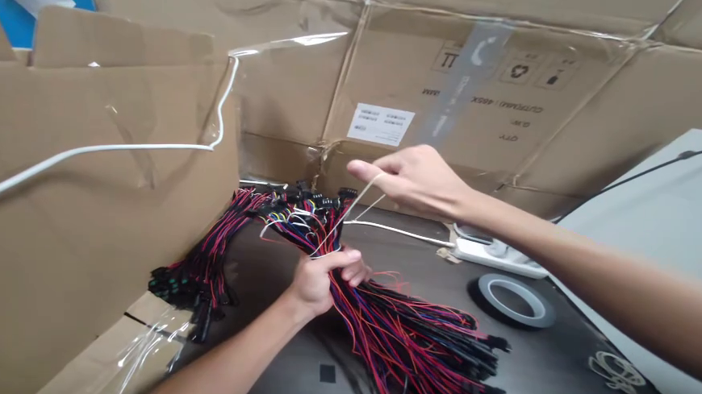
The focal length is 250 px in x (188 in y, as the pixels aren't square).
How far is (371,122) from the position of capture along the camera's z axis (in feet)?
1.550

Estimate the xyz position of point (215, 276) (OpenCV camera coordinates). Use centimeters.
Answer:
(-20.1, 15.6, 34.8)

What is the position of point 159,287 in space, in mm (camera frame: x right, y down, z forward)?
(-242, 153, 285)

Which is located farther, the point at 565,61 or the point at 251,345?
the point at 565,61

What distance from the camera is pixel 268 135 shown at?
0.515 m

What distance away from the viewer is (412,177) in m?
0.228

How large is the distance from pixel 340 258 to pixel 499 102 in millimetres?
408

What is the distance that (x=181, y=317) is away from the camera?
291mm

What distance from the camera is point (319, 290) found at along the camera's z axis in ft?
0.869

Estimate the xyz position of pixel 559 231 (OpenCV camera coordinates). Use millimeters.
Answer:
(162, 36, 230)

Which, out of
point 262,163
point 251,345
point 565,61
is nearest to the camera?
point 251,345

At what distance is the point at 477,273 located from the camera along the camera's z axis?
52.2 centimetres

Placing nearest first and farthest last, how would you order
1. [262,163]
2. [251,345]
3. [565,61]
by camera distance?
[251,345] → [565,61] → [262,163]

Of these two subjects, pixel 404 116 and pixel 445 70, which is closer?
pixel 445 70

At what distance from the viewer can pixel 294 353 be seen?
0.945 ft

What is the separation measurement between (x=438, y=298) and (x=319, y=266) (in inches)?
11.33

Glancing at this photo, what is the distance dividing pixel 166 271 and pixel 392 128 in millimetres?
470

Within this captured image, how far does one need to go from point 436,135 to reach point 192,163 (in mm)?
405

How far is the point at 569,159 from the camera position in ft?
1.650

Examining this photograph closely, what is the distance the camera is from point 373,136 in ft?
1.614

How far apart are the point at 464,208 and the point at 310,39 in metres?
0.403

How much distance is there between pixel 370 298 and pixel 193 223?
0.946 ft
